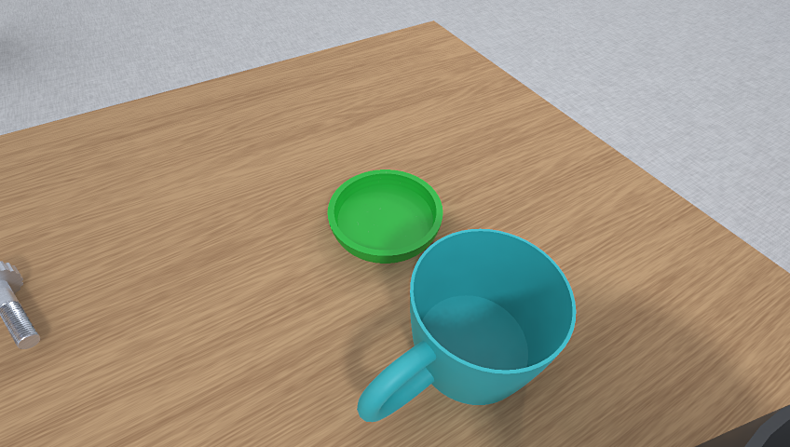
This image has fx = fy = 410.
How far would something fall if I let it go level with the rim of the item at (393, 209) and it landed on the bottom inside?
1.0 centimeters

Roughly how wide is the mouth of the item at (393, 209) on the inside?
7.0 centimeters

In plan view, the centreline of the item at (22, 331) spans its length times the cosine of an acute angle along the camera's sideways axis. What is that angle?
42°

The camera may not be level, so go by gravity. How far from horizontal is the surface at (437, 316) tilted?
0°

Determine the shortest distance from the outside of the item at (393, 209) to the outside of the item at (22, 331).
16.8 centimeters

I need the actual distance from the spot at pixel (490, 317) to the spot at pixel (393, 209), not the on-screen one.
10.3 centimeters

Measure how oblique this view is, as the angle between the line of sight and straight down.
40°

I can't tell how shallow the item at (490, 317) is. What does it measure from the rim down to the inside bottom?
5.7 centimeters

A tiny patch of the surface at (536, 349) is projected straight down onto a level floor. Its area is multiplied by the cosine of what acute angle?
83°

